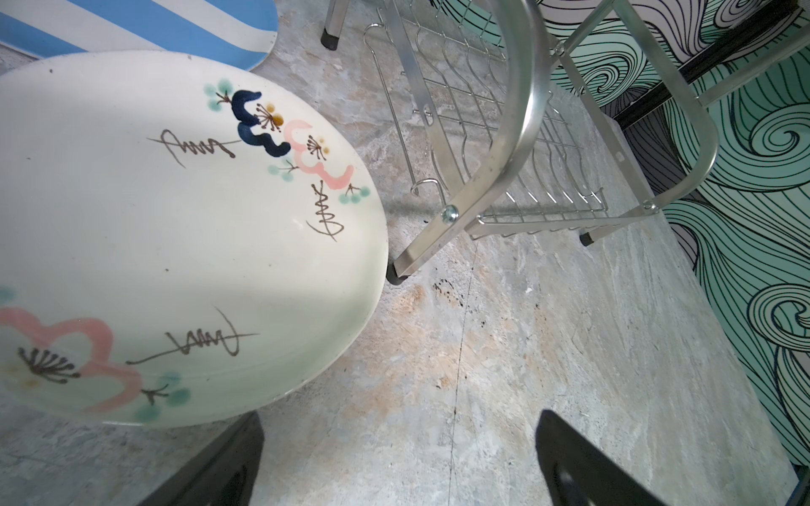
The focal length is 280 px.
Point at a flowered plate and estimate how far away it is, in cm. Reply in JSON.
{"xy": [176, 241], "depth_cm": 15.0}
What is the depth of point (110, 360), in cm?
11.8
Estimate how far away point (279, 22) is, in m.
0.256
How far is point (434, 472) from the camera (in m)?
0.178
